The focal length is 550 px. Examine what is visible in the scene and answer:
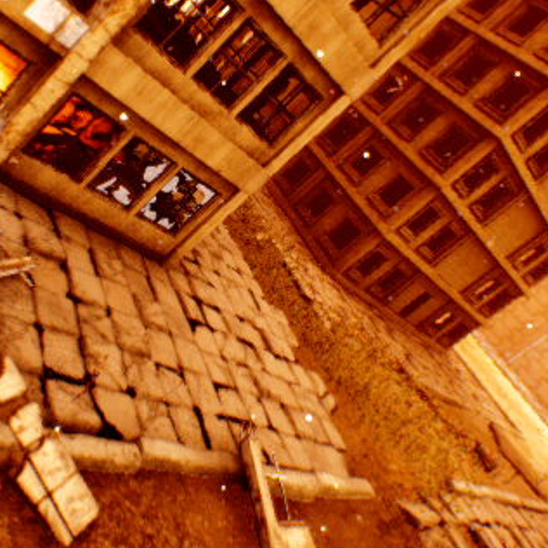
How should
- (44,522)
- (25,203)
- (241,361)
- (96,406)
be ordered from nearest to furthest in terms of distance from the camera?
1. (44,522)
2. (96,406)
3. (25,203)
4. (241,361)

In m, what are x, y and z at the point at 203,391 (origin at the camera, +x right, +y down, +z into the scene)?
(-1.39, 2.15, 10.73)

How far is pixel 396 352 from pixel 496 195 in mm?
9800

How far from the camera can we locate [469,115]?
25179mm

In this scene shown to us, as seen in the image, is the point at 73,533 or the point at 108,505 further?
the point at 108,505

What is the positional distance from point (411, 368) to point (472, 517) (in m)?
10.7

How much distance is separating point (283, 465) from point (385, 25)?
25938 millimetres

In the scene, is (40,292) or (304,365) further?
(304,365)

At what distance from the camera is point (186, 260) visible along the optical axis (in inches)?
570

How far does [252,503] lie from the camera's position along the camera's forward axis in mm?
9418

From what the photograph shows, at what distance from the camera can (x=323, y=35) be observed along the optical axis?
10186mm

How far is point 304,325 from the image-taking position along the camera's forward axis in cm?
1895

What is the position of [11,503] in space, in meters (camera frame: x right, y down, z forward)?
(-2.85, 2.44, 5.99)

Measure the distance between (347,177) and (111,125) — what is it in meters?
17.2

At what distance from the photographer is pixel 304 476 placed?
37.7 ft

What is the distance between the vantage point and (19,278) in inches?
326

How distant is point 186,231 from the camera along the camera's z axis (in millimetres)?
12590

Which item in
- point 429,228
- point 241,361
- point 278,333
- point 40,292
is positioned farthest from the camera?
point 429,228

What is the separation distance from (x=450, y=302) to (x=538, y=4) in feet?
52.8

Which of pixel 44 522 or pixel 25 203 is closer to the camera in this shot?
pixel 44 522

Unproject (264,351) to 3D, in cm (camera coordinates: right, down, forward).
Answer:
(-34, 187, 1445)

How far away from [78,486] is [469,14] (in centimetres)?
2816

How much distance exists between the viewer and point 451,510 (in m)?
15.3
